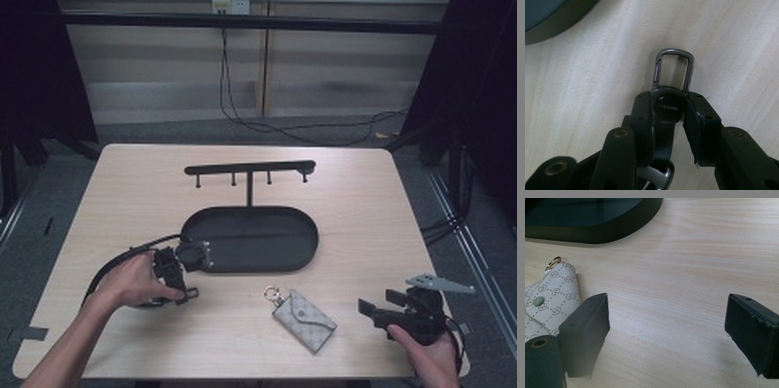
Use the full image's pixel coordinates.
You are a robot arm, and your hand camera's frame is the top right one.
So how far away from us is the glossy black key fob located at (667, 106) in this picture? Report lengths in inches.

Around 3.5 inches.

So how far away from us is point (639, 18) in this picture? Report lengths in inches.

Around 3.7 inches.

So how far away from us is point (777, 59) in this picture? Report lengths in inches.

Around 4.2 inches.

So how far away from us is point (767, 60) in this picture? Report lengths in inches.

Around 4.2 inches.

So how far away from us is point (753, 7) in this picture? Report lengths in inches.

Around 3.8 inches.

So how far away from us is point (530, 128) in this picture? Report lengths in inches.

Around 4.2 inches.

